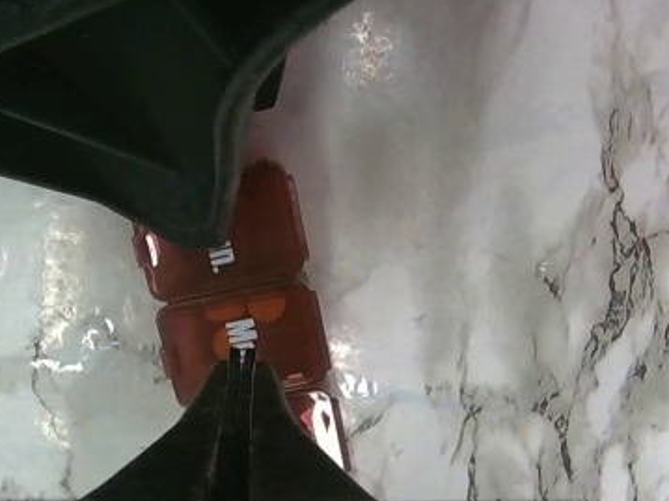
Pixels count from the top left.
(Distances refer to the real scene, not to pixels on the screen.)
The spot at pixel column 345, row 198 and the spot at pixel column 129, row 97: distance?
8.9cm
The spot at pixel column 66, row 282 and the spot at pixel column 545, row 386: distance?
13.7cm
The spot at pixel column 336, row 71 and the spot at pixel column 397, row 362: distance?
8.0cm
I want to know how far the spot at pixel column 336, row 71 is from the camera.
18.9cm
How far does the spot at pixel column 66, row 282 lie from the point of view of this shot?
19.6cm
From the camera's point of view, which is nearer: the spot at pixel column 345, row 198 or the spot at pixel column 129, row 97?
the spot at pixel column 129, row 97
